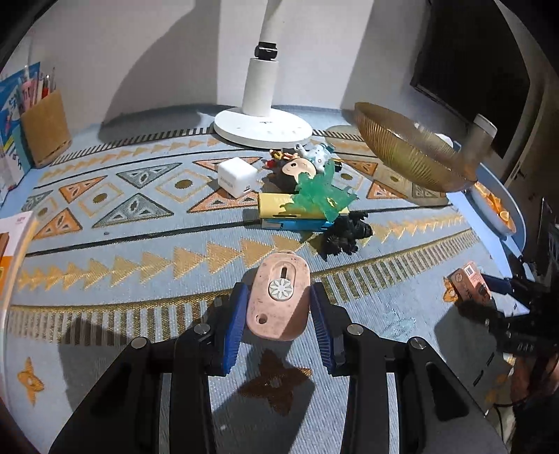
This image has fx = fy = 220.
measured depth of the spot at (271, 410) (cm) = 9.1
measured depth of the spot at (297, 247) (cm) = 17.4
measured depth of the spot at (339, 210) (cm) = 16.3
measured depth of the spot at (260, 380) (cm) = 10.3
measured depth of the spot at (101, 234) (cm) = 14.4
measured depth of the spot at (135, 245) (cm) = 14.5
